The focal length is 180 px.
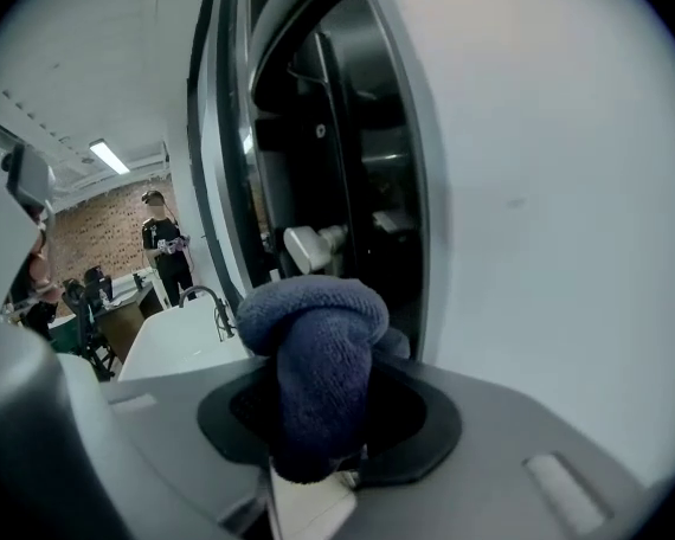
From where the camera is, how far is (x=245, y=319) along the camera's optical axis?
0.08m

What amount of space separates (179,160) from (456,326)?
313.5 centimetres

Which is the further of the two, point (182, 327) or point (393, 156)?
point (182, 327)

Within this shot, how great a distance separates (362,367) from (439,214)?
0.258 feet

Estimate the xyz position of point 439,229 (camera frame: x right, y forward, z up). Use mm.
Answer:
(49, 78, 19)

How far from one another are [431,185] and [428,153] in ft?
0.05

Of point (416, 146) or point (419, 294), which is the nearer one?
point (416, 146)

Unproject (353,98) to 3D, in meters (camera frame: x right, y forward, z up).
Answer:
(0.009, 0.069, 0.086)

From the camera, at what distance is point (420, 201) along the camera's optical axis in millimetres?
75

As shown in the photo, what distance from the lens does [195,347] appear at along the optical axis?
3.951 feet

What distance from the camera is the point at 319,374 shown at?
70mm

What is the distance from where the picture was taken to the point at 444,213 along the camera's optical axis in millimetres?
74

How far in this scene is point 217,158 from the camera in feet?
0.41

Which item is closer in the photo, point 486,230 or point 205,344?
point 486,230

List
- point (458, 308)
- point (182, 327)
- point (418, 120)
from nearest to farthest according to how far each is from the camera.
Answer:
1. point (418, 120)
2. point (458, 308)
3. point (182, 327)

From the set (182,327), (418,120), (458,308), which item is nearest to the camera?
(418,120)

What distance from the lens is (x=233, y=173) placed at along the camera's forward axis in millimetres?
121

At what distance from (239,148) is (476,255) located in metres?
0.17

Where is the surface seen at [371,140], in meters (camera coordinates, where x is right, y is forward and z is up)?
(0.017, 0.074, 0.062)

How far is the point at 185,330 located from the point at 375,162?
179.7 cm

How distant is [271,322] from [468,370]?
115 mm

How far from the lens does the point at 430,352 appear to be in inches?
4.08

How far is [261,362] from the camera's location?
0.254 ft
